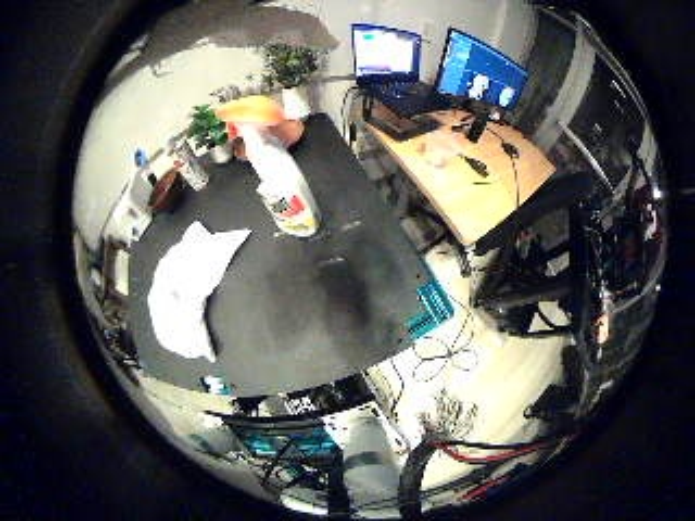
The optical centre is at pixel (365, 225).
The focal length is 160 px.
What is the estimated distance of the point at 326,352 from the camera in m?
0.234

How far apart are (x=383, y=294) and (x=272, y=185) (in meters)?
0.270

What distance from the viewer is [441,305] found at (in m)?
0.311

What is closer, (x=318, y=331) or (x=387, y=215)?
(x=318, y=331)

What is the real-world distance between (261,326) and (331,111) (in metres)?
0.873

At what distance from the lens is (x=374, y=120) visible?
0.636m

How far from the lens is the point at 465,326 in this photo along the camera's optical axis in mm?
920

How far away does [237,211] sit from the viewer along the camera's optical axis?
0.360m

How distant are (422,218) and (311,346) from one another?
1241mm

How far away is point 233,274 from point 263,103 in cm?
34.5

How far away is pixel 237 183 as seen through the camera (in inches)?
16.11

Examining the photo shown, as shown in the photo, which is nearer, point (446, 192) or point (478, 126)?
point (446, 192)

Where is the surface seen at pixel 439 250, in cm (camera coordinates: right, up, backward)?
(53.8, -23.2, -118.3)

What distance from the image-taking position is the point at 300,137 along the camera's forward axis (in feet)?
1.748

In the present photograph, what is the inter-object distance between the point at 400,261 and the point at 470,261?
1.101 metres

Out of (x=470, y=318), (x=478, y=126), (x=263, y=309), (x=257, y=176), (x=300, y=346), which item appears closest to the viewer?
(x=300, y=346)

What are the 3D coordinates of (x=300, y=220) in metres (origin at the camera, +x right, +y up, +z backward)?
(-0.129, 0.001, -0.291)

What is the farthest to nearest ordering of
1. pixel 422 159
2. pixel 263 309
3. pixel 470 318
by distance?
pixel 470 318
pixel 422 159
pixel 263 309

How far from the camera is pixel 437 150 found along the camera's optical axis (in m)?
0.454

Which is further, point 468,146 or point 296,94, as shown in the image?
point 468,146

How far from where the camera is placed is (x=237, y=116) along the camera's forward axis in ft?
0.412

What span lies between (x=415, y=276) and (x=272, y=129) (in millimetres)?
680

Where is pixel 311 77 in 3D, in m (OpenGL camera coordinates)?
(-0.249, 0.614, -0.524)
